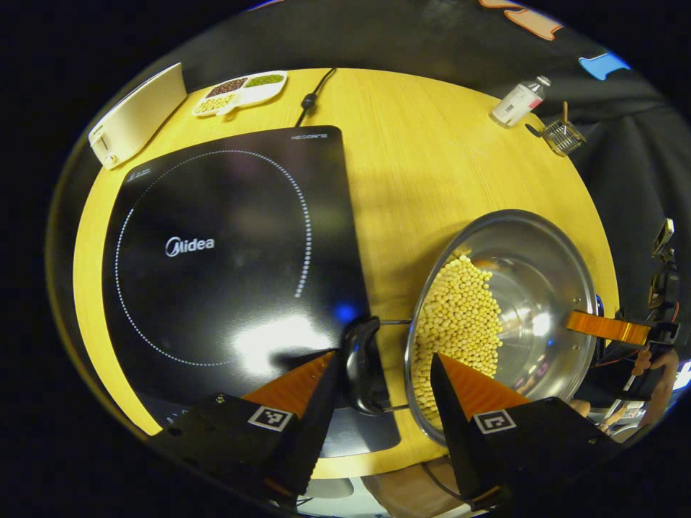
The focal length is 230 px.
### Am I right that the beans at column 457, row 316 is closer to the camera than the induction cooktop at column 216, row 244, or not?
no

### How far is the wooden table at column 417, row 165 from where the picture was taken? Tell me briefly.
10.3 inches.

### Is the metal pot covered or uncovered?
Uncovered, with its top open

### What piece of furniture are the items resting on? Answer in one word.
Table

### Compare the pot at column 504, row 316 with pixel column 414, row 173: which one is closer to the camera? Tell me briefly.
The closer one is the pot at column 504, row 316.

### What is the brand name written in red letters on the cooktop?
The brand name on the cooktop is written in white letters, not red, and it reads Midea.

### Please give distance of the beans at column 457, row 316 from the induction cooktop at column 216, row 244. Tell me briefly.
approx 9.0 inches

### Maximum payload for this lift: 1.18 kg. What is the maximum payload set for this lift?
The maximum payload for this lift is 1.18 kg.

